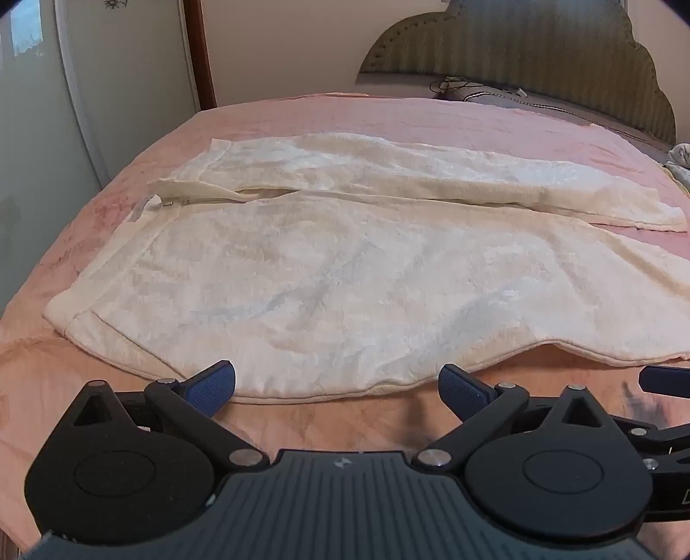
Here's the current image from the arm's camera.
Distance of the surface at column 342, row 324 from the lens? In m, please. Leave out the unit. 0.203
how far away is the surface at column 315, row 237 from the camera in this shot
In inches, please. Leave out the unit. 10.4
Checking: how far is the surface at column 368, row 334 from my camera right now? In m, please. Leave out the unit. 0.196
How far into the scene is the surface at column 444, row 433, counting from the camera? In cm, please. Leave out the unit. 15.3
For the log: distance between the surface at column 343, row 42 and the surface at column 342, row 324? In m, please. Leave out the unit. 1.451
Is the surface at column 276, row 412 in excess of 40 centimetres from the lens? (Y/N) N.
